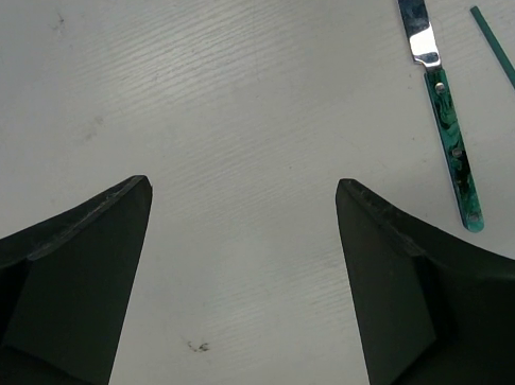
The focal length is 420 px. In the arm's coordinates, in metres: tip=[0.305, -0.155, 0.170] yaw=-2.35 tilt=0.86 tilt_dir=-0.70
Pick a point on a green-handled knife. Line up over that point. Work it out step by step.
Green-handled knife: at (432, 58)
Going straight down, the gripper lands at: (269, 157)
Gap right in the image ≈ 0.114 m
Gap up in the image ≈ 0.070 m
Image right, in the arm's axes = (cos(yaw), sin(yaw)) = (cos(-2.35), sin(-2.35)) = (-0.703, -0.711)
Image up, in the arm's axes = (-sin(yaw), cos(yaw)) = (0.711, -0.703)
Move = gap right · image right + gap up · image up = 0.114 · (-0.703, -0.711) + 0.070 · (0.711, -0.703) = (-0.030, -0.130) m
Target = tip + move = (0.305, -0.155) + (-0.030, -0.130) = (0.275, -0.285) m
Length of the move = √((-0.030)² + (-0.130)²) = 0.133 m
Lined up already (within 0.02 m)? 0.133 ≥ 0.02, so no
